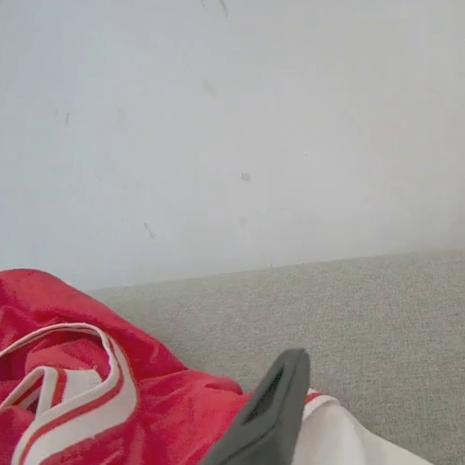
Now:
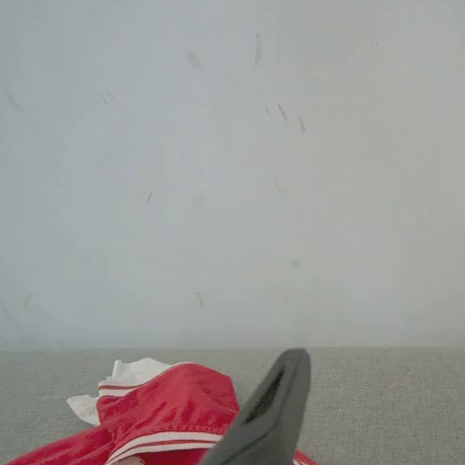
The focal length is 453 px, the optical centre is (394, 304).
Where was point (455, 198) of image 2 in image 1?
[414, 79]
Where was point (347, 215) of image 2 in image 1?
[294, 113]
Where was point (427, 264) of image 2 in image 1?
[392, 162]
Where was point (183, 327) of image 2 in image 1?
[138, 264]
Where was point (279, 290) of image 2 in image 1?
[234, 211]
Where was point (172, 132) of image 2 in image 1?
[74, 34]
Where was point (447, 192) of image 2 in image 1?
[405, 72]
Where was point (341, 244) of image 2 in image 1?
[293, 149]
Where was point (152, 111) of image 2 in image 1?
[45, 11]
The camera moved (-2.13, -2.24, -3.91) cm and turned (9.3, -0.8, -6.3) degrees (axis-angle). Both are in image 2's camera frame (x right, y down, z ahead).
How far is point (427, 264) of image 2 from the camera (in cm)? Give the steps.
Same point in image 1: (392, 162)
Lens distortion: small
With the camera's turn undone = (392, 162) rotated by (-9.3, 0.8, 6.3) degrees = (409, 240)
Shift in y = 240 - 264 = -24 px
Pixels from centre = 240 - 304 = -64 px
Depth = (focal length · move down - pixels from centre · move ahead) / shift = (453 · (-2.24) - (-64) · (-3.91)) / (-24) = (-1014.72 - 250.24) / (-24) = -1264.96 / (-24) = 52.7 cm
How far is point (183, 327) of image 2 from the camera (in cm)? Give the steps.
Same point in image 1: (138, 264)
Lens distortion: small
With the camera's turn undone = (138, 264) rotated by (-9.3, 0.8, 6.3) degrees = (150, 310)
Shift in x = 150 - 183 = -33 px
Pixels from centre = 150 - 394 = -244 px
Depth = (focal length · move right - pixels from centre · move ahead) / shift = (453 · (-2.13) - (-244) · (-3.91)) / (-33) = (-964.89 - 954.04) / (-33) = -1918.93 / (-33) = 58.1 cm
